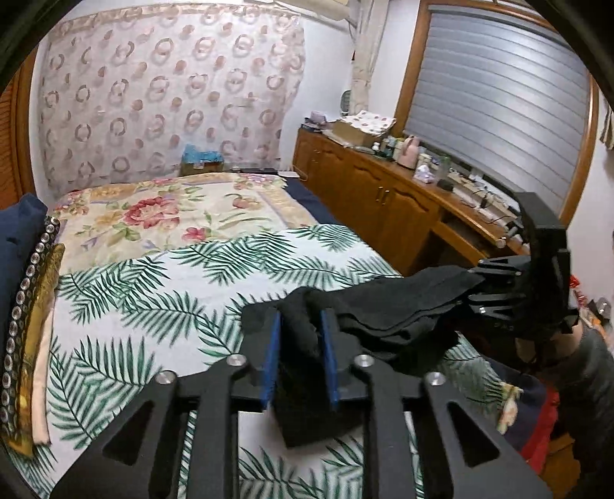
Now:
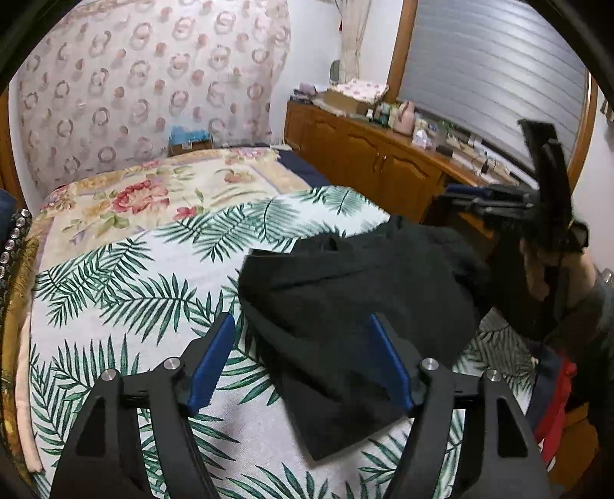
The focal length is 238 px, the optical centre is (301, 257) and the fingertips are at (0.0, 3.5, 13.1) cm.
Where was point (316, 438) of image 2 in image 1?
[288, 427]
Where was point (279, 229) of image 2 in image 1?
[276, 262]
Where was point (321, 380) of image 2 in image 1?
[296, 382]
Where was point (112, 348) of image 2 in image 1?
[131, 347]
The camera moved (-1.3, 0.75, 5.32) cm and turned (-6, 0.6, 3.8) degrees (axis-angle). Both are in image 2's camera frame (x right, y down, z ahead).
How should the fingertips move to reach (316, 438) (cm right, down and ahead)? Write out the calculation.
Match in image 1: (288, 427)
Lens distortion: noticeable, but triangulation still works here
Corrected for the turn = (288, 427) rotated by (6, -0.6, -3.8) degrees = (296, 392)
Disparity in y = 392 - 438 = -46 px
Pixels from centre = 392 - 257 = 135 px
Depth = (focal length × move down - pixels from centre × move ahead) / disparity = (238 × 0.75 - 135 × 5.32) / (-46) = (178.5 - 718.2) / (-46) = -539.7 / (-46) = 11.7 cm
Right of the camera ≈ 0.9 cm
Down from the camera ≈ 11.3 cm
From the fingertips = (right, down, depth) - fingertips = (0.9, 11.3, 11.7) - (0.0, 3.5, 13.1) = (0.9, 7.8, -1.4) cm
If I closed now, would that point be between the fingertips? no
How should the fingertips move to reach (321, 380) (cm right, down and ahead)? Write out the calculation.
Match in image 1: (296, 382)
Lens distortion: too large to triangulate
Depth ≈ 13.5 cm
Right of the camera ≈ 1.2 cm
Down from the camera ≈ 7.7 cm
From the fingertips = (right, down, depth) - fingertips = (1.2, 7.7, 13.5) - (0.0, 3.5, 13.1) = (1.2, 4.2, 0.4) cm
If I closed now, would that point be between the fingertips? no
